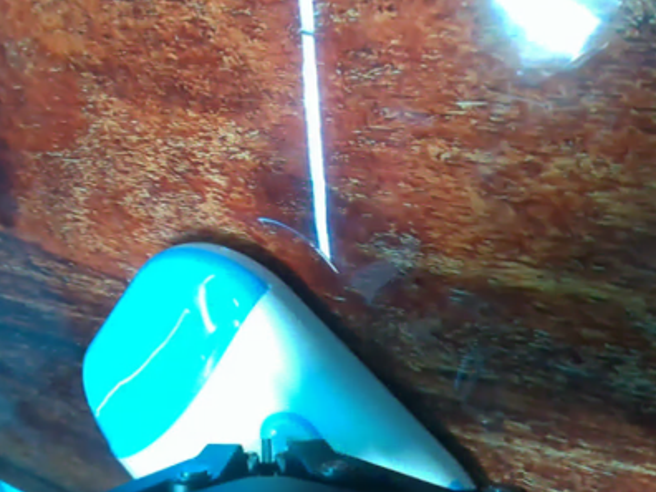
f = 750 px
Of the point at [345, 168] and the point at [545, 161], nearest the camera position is the point at [545, 161].
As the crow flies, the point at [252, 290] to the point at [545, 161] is 4.4 in.
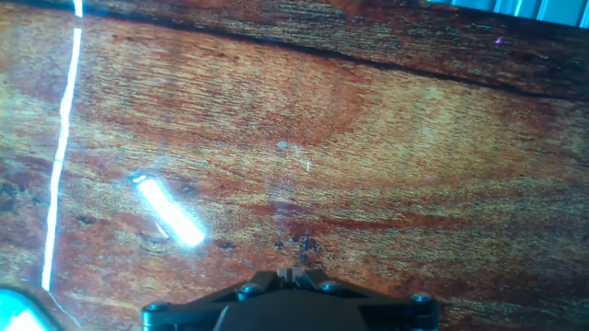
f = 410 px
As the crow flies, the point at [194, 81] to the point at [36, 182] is 8.0 in.
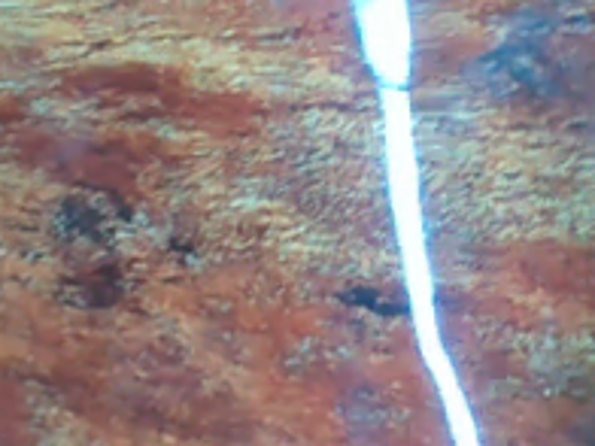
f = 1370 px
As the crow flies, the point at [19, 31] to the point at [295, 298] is 3.7 in.
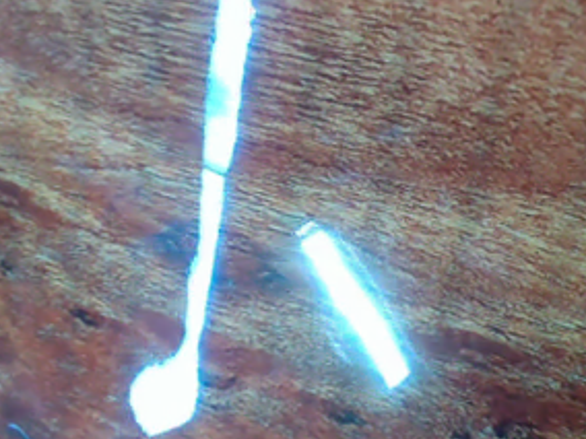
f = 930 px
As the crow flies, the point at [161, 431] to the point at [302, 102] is 7.5 in.
